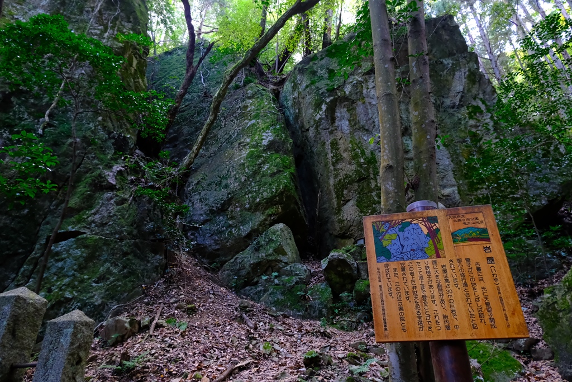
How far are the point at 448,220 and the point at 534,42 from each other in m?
7.49

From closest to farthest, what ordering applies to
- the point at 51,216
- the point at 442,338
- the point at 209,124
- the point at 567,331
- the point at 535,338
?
the point at 442,338 → the point at 567,331 → the point at 535,338 → the point at 51,216 → the point at 209,124

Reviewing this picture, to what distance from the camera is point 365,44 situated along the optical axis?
483 cm

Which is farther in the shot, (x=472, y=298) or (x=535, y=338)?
(x=535, y=338)

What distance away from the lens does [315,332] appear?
514 centimetres

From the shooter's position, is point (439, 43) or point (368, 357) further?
point (439, 43)

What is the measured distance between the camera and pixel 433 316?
2.07 m

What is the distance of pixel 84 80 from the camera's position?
7.30m

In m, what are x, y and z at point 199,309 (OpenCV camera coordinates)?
(-1.66, 2.28, 5.72)

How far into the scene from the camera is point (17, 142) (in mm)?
6191

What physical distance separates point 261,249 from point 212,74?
952cm

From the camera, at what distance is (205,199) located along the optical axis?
909 centimetres

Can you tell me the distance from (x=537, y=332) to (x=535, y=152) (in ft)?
15.6

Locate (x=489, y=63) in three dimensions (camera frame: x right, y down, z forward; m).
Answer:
(12.78, -8.00, 18.70)

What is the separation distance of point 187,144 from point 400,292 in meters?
10.3

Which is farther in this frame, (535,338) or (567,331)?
(535,338)

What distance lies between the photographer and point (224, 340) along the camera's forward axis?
4.63m

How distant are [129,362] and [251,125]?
8049mm

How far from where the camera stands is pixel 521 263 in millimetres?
6516

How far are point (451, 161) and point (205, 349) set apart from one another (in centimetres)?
775

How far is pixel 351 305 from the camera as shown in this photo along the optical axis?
609 centimetres

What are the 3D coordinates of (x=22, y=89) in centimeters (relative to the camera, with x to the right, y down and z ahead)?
(-603, -231, 680)

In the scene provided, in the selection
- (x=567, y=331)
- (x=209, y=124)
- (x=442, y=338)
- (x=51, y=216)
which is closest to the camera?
(x=442, y=338)
